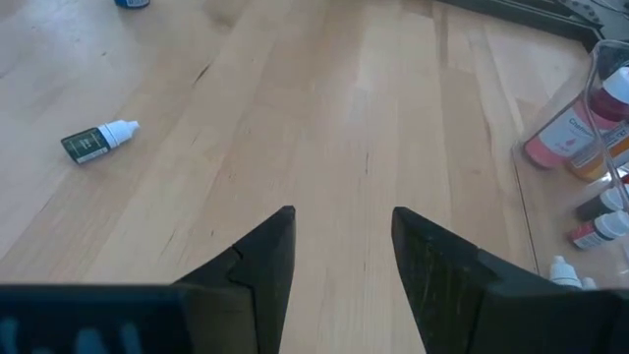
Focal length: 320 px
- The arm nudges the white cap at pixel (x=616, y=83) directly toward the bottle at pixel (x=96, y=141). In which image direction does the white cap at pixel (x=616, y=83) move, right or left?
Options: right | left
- left
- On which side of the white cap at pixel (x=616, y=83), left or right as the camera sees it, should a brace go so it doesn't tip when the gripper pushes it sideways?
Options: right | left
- right
